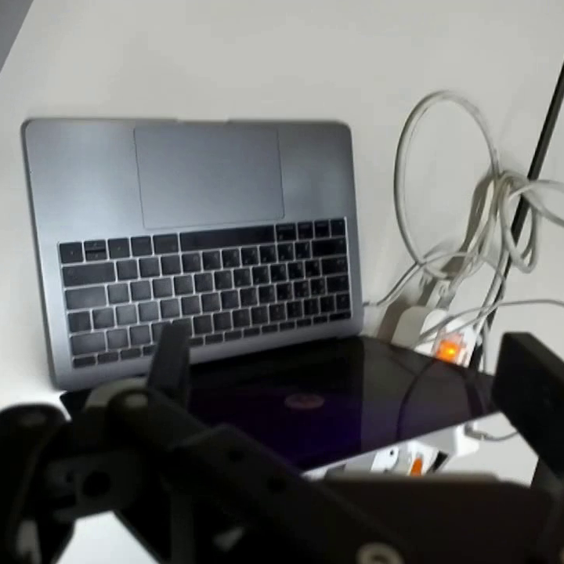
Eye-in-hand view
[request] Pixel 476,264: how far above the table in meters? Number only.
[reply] 0.021
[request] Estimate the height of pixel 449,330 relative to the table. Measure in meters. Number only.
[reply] 0.051
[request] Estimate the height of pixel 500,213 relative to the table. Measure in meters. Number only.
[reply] 0.035
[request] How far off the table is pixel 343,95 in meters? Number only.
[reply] 0.000
